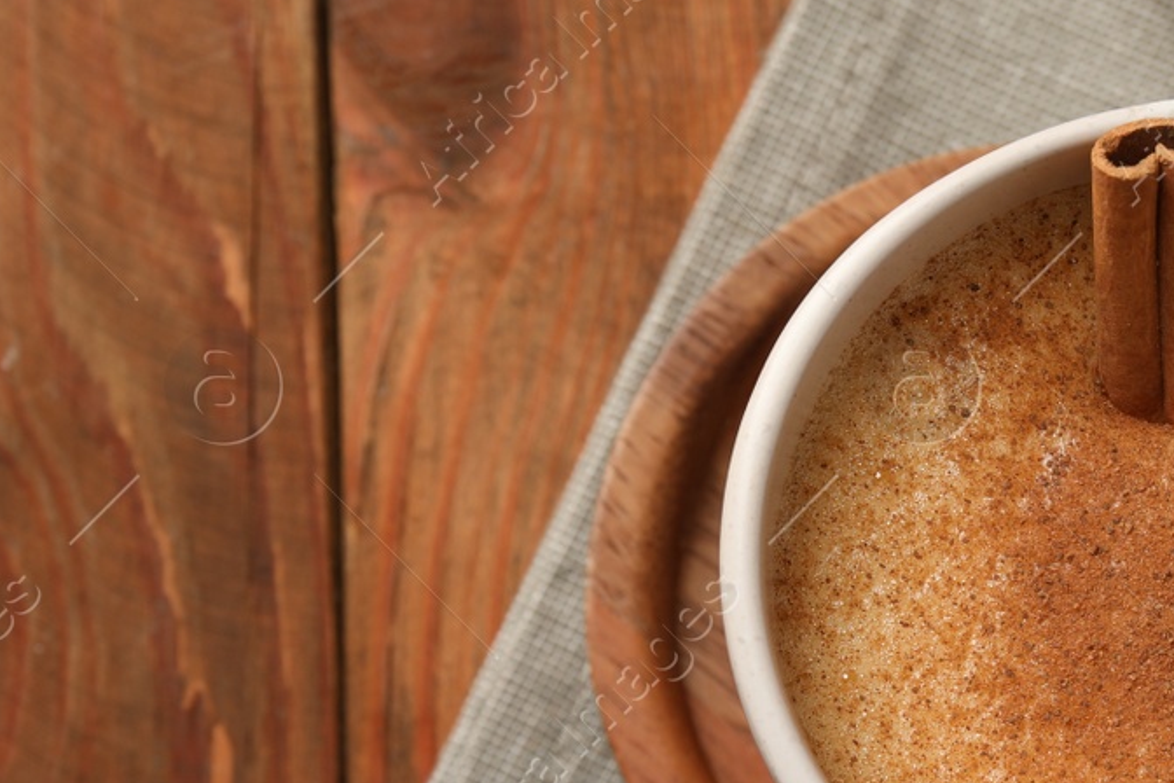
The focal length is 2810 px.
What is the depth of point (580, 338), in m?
0.39
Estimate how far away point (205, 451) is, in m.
0.39
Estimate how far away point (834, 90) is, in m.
0.37
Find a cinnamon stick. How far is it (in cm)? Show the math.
Pixel: (1160, 270)
Edge pixels: (1153, 121), (1173, 423)
Size in pixels = √((1173 − 1153)² + (423 − 121)²) = 303 px
True size ≈ 3.1 cm
Depth = focal length × true size ÷ size in pixels = 2810 × 3.1 ÷ 303 = 28.7 cm
